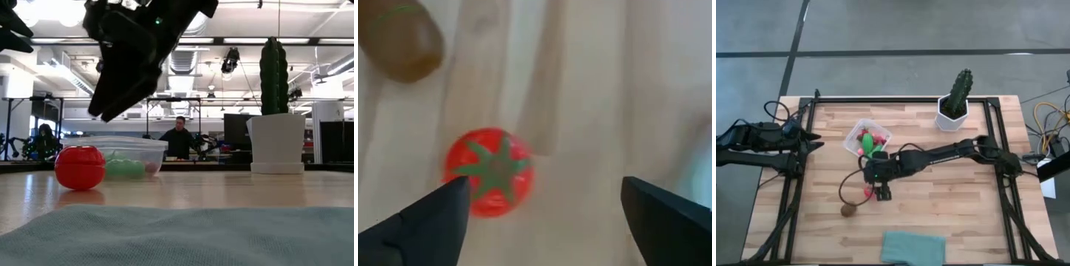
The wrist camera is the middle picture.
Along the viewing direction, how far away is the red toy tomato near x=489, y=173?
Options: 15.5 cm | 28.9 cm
15.5 cm
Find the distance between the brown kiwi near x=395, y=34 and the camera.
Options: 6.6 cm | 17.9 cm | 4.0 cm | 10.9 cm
17.9 cm
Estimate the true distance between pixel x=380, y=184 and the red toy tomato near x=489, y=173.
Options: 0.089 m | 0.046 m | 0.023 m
0.089 m
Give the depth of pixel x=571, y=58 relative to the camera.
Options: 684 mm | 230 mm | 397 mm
230 mm
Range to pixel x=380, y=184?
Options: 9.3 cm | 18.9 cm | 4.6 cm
18.9 cm
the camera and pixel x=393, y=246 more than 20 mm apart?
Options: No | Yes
Yes
